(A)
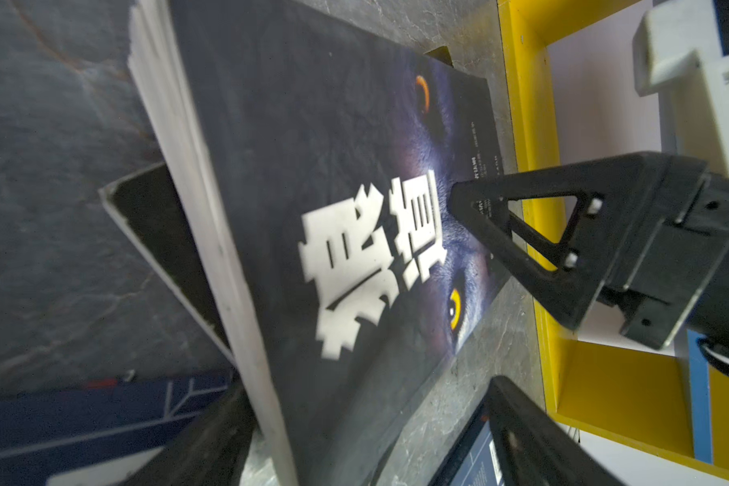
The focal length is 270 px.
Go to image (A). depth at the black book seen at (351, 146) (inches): 4
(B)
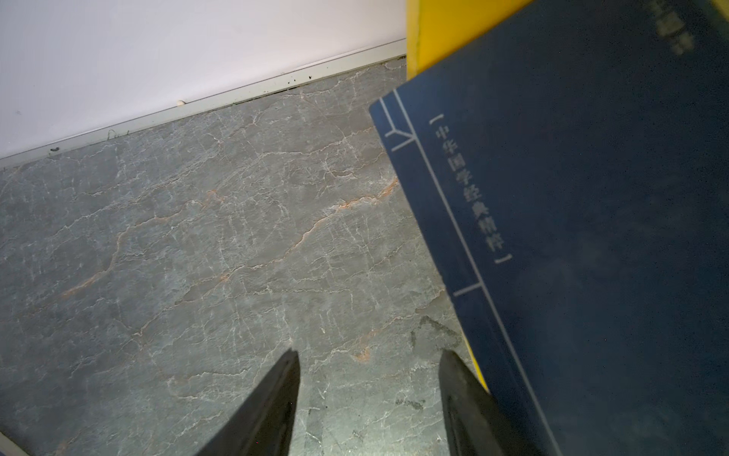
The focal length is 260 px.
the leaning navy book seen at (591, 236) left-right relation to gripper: right
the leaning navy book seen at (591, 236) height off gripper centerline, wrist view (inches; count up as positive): 2
